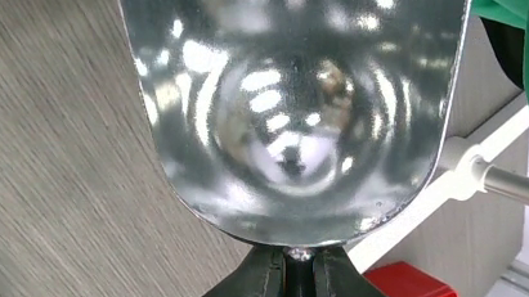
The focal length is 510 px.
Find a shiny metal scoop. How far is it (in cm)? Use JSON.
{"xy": [296, 3], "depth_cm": 8.2}
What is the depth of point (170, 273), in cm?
29.4
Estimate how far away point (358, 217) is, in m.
0.10
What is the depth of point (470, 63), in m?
0.46
